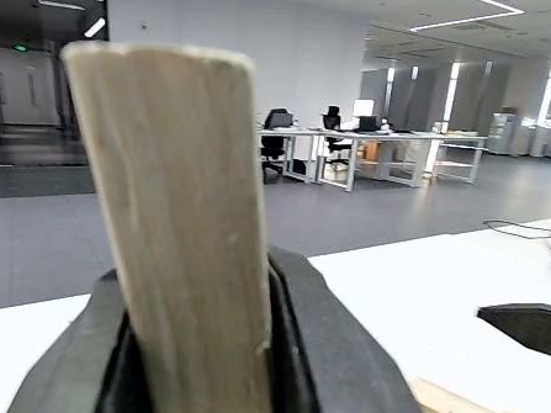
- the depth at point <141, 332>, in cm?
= 6.0
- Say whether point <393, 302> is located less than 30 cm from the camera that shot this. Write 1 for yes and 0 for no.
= 0
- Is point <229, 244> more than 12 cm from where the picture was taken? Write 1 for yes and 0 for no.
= 0
